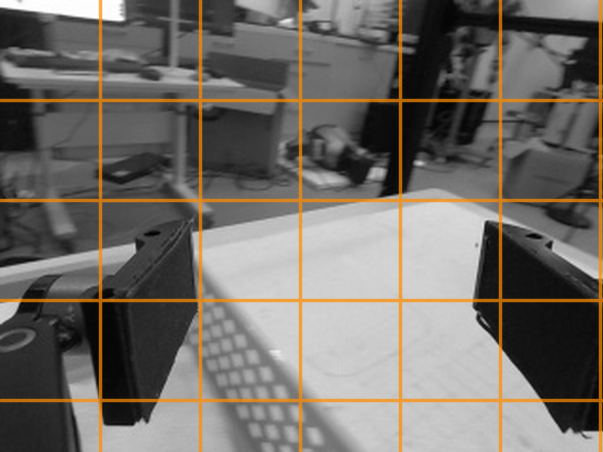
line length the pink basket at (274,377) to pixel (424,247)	396 mm.
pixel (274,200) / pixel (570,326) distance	2142 mm.
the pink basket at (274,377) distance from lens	225 mm.
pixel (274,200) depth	2198 mm.
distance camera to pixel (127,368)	67 mm.
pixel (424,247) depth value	570 mm.
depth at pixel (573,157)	2589 mm.
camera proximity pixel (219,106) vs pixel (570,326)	Pixel (570,326).
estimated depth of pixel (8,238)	1467 mm.
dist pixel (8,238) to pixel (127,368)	1748 mm.
